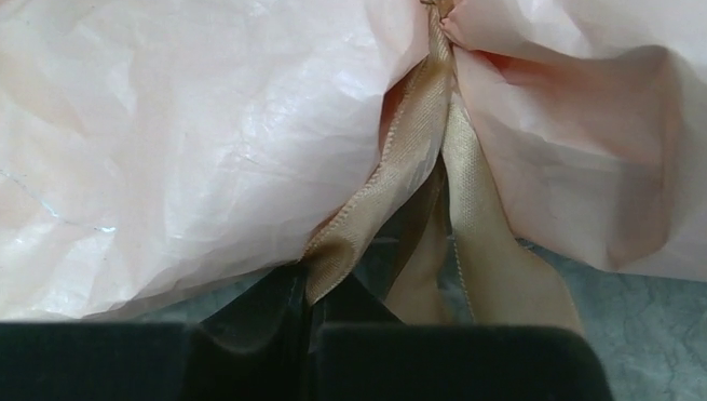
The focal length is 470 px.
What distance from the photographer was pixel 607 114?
79 millimetres

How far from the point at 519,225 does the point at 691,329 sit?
9.2 cm

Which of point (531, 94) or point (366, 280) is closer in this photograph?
point (531, 94)

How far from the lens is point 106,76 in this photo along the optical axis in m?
0.09

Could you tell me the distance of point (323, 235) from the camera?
0.288 ft

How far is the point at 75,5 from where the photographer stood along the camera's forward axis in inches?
3.44

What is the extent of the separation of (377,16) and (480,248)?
0.196 feet

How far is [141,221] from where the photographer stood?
80 millimetres

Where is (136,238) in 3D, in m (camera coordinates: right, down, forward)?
(-0.038, 0.007, 0.080)

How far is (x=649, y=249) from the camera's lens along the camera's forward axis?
0.08 meters

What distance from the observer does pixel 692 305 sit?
0.498 feet

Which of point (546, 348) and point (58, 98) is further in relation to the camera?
point (58, 98)

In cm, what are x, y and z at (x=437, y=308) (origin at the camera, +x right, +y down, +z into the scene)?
(2.6, 3.4, 15.0)

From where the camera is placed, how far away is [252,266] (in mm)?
84

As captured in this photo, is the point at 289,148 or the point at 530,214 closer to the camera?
the point at 289,148

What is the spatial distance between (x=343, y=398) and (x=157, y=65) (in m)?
0.07

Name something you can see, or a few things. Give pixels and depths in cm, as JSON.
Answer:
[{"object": "salmon-pink paper", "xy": [139, 114], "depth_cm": 8.3}]
